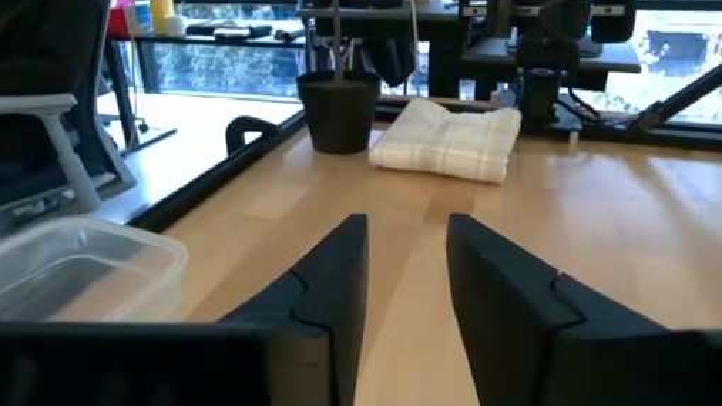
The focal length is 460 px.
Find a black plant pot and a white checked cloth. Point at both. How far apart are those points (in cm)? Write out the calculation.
Black plant pot: at (338, 113), depth ≈ 61.3 cm
White checked cloth: at (449, 140), depth ≈ 57.8 cm
Offset across the image ≈ 14.6 cm
Depth offset = 61.3 − 57.8 = 3.5 cm
Total distance = √(offset across the image² + depth offset²) = √(14.6² + 3.5²) = 15.0 cm
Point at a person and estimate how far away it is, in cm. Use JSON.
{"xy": [23, 23], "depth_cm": 134.9}
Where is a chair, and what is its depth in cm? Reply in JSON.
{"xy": [51, 136], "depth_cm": 127.0}
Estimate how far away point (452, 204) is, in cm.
50.8
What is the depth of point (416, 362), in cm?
30.3
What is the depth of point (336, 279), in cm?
7.2
